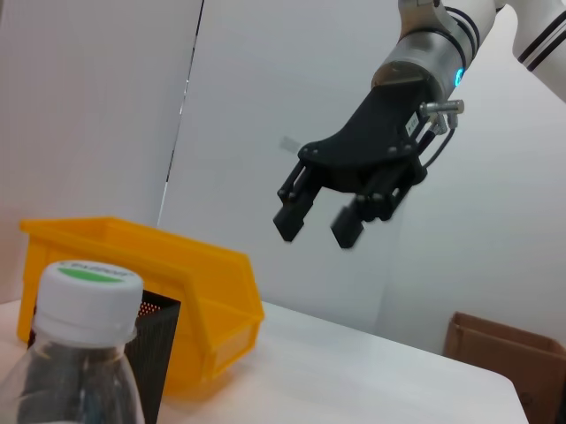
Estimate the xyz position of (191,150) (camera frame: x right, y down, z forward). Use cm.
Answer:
(-14.6, -11.0, 92.1)

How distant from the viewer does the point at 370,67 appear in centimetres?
85.2

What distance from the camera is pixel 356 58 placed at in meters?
0.86

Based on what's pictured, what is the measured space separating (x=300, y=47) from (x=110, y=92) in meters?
0.32

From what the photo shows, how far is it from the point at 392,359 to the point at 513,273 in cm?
203.5

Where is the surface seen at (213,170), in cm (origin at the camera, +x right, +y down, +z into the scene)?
(-10.8, -7.4, 91.5)

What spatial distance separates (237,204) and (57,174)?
320 millimetres

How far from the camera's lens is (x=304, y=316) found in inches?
33.21

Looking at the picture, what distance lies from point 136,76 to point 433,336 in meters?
2.20

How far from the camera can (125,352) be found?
0.35 m

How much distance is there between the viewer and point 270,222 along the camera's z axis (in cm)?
89.7

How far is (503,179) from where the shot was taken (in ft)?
8.17

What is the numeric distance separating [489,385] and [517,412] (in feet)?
0.24

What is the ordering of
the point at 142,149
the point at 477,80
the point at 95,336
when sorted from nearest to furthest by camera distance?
the point at 95,336, the point at 142,149, the point at 477,80

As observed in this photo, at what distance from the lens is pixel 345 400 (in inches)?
22.32

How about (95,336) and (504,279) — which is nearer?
(95,336)

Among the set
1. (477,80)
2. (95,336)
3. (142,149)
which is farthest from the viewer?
(477,80)

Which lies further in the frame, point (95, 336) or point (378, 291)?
point (378, 291)

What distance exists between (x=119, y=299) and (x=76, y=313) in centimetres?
1.3

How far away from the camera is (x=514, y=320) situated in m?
2.54

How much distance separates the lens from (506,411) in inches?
25.08

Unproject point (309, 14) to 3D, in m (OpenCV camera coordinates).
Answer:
(0.053, -0.320, 0.867)

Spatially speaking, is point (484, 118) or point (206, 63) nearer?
point (206, 63)
